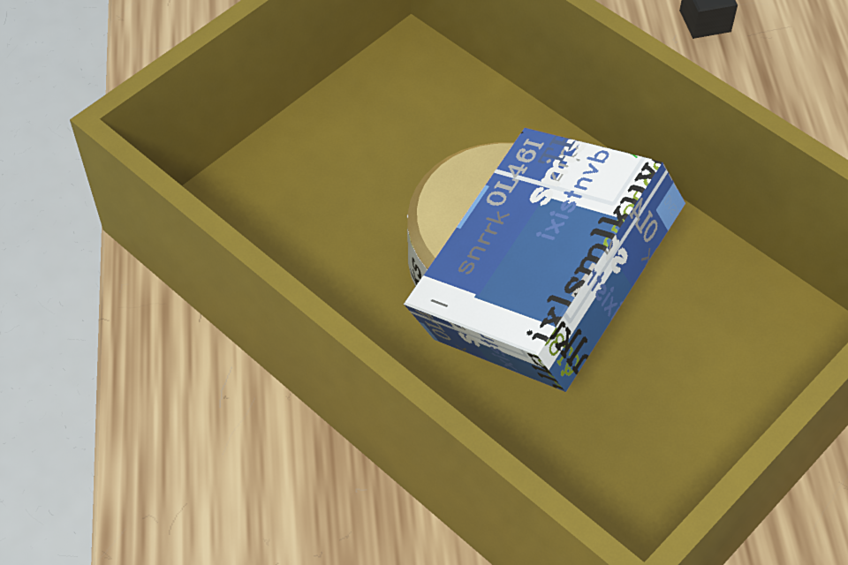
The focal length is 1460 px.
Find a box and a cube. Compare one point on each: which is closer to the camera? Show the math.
Box: pixel (547, 255), depth ≈ 54.4 cm
Cube: pixel (708, 16), depth ≈ 71.0 cm
Comparison: 54.4 < 71.0
Answer: box
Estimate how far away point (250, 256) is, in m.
0.553
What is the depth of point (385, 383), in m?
0.524
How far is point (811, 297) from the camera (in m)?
0.629
